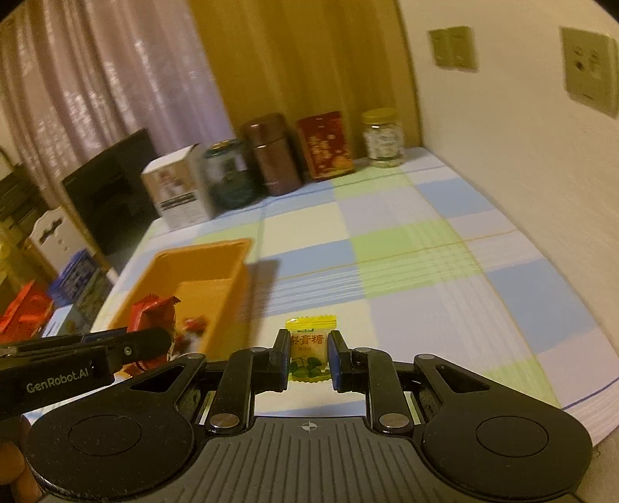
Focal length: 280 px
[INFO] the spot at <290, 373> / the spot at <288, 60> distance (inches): 28.4
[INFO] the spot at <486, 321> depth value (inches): 11.7
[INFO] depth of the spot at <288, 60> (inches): 22.8
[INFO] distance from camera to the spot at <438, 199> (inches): 20.3
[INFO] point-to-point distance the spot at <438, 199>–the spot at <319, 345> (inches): 19.3
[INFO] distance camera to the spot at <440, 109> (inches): 21.7
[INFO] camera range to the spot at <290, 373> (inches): 5.1
